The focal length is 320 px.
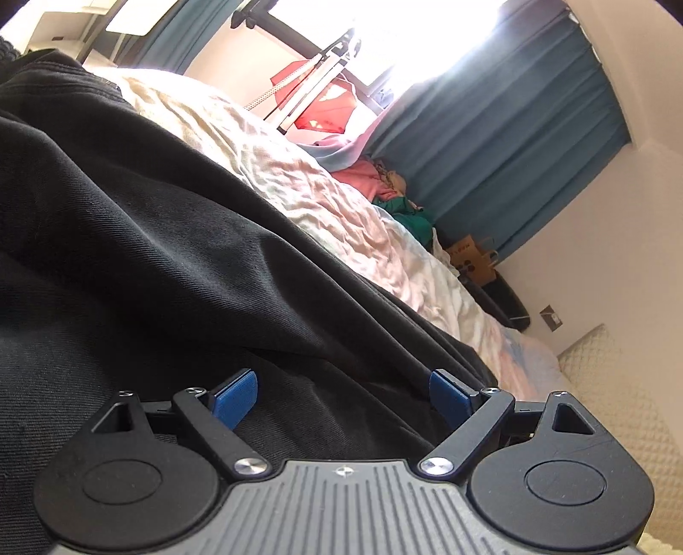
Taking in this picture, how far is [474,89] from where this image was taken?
1451 millimetres

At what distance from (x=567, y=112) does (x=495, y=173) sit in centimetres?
75.3

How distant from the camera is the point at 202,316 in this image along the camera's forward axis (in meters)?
0.159

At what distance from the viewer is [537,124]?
1.541 meters

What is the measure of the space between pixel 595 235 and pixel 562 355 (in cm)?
91.4

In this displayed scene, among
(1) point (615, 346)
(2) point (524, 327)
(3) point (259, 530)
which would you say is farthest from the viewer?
(2) point (524, 327)

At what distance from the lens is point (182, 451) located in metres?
0.060

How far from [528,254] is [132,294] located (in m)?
2.418

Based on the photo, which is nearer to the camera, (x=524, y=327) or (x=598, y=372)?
(x=598, y=372)

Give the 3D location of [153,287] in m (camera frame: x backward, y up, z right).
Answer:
(-0.142, 0.005, -0.096)

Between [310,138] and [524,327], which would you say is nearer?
[310,138]

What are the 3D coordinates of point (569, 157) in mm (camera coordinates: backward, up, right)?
(-1706, 990, 1608)

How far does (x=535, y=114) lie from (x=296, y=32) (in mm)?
1515

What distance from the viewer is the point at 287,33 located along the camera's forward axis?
1301 mm

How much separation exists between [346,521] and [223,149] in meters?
0.433

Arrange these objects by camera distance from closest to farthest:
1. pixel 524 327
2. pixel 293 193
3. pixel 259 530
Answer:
pixel 259 530, pixel 293 193, pixel 524 327

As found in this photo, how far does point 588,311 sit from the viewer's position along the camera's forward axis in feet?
4.899

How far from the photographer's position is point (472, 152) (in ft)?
5.572

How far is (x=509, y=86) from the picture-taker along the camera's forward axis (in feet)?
4.636

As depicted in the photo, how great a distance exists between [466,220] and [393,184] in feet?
2.220

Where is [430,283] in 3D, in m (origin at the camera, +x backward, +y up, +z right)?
(-0.686, 0.028, 0.190)

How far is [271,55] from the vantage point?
4.328 feet

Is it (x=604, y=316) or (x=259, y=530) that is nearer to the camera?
(x=259, y=530)
